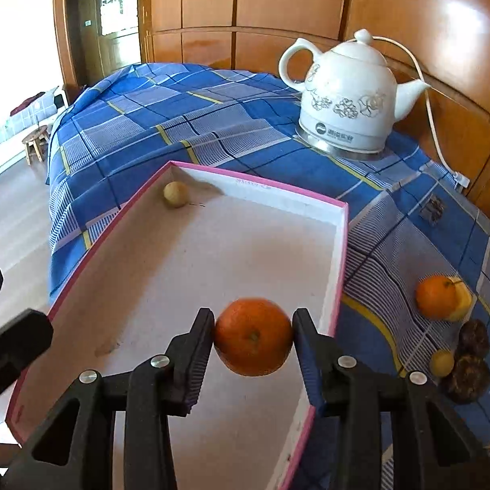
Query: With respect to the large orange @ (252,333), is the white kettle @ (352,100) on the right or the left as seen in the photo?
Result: right
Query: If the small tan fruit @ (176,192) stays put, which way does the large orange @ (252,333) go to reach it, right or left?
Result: left
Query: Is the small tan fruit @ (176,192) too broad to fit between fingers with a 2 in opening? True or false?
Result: False.
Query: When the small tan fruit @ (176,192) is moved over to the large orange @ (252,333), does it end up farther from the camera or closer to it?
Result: closer
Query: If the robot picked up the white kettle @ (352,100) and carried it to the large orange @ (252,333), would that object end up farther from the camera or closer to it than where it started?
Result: closer
